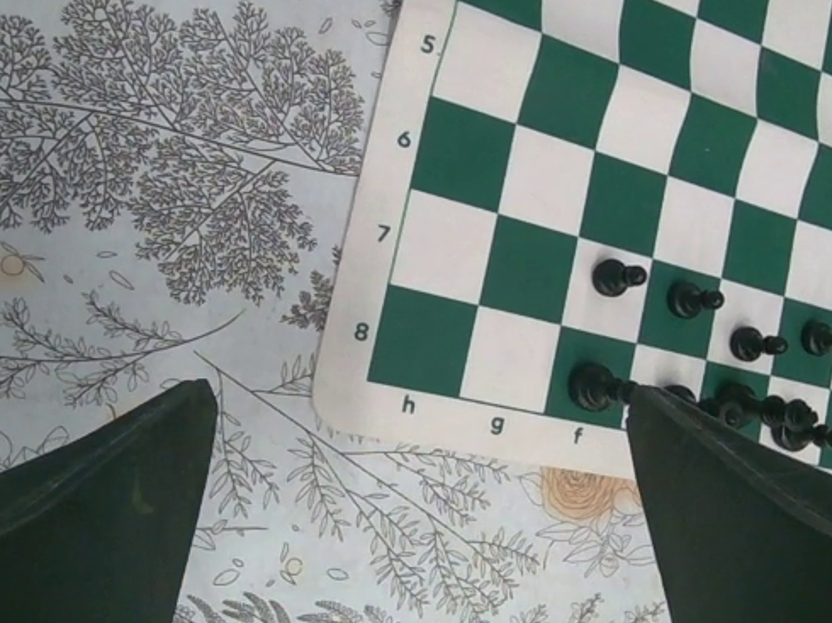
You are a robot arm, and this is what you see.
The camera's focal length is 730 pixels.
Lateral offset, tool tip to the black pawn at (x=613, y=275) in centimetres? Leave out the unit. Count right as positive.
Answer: 7.5
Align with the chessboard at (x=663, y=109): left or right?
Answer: right
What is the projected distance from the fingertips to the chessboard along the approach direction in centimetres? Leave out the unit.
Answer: 18.4
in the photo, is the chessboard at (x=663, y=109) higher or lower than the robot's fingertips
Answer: higher
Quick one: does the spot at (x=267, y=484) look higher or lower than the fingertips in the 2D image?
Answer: lower
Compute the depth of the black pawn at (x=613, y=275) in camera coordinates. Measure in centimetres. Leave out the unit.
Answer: 30.0
